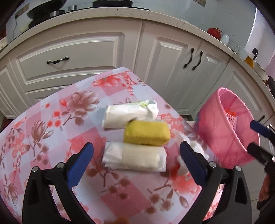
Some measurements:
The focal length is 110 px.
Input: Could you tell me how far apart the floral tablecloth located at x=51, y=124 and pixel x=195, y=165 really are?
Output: About 24.9 cm.
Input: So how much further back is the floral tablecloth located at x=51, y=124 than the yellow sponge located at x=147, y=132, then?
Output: About 2.9 cm.
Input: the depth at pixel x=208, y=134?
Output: About 20.3 cm.
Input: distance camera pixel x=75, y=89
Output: About 23.3 cm.
